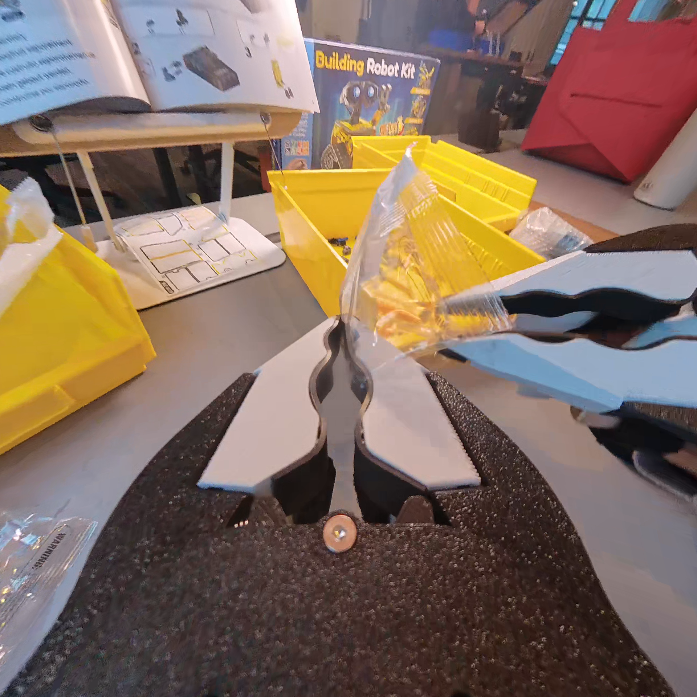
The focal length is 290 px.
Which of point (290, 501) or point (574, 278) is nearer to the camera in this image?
point (290, 501)

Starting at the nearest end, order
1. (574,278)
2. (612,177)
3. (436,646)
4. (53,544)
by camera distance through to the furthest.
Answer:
1. (436,646)
2. (574,278)
3. (53,544)
4. (612,177)

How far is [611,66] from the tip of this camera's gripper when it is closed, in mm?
1014

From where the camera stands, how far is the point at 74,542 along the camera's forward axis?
0.597 feet

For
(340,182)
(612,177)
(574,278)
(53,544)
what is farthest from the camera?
(612,177)

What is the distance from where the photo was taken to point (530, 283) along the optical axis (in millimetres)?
121

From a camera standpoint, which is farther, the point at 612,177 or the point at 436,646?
the point at 612,177

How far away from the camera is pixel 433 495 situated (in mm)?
63

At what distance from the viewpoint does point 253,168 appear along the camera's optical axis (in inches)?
91.43

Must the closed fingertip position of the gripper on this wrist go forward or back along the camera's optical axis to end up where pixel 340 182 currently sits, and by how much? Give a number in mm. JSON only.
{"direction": "forward", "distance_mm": 265}

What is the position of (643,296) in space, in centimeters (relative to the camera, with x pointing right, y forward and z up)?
(11.6, 11.5, 2.1)

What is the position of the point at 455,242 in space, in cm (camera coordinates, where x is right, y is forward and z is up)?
(4.1, 11.2, 4.0)

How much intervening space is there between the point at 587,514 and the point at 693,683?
0.091 meters

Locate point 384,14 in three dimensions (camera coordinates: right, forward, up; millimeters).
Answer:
(62, 510, 582)

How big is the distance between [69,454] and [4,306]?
11.2 centimetres

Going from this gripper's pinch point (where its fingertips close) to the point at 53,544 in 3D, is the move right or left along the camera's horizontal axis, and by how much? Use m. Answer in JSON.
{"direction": "left", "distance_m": 0.181}

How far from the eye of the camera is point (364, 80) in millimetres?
527

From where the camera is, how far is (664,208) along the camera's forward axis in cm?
63.7

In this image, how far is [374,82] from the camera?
0.536 m

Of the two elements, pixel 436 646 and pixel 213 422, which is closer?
pixel 436 646

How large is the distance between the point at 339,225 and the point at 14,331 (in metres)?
0.399

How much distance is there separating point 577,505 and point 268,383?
28.3cm

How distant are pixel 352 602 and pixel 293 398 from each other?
52 mm

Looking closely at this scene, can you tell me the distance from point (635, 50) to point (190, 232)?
3.299ft

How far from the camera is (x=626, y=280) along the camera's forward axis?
0.385 ft

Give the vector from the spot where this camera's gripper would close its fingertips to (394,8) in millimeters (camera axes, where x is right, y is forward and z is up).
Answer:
(81, 357, 578)

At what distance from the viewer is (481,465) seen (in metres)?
0.068
